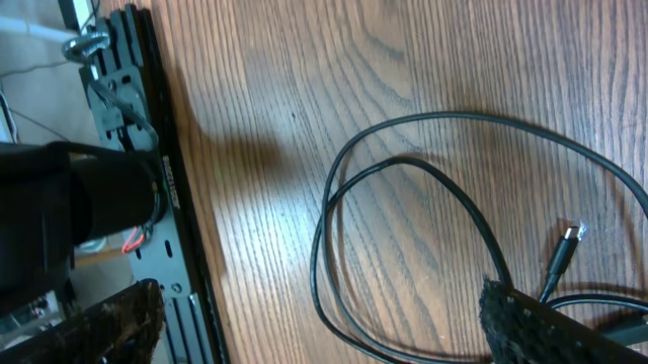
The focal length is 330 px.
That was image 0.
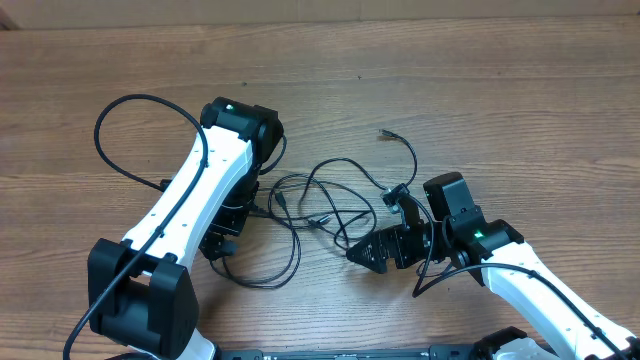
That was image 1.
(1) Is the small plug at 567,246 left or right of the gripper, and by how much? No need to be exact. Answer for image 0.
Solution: Right: 5 inches
